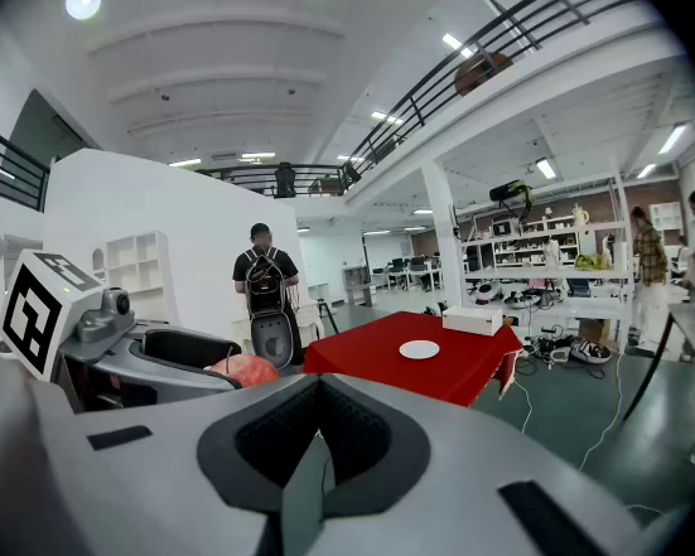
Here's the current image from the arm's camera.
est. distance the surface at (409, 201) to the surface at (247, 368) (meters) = 5.73
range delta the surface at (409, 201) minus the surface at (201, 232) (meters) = 3.18
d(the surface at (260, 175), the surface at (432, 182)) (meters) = 3.60
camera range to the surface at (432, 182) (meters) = 2.48
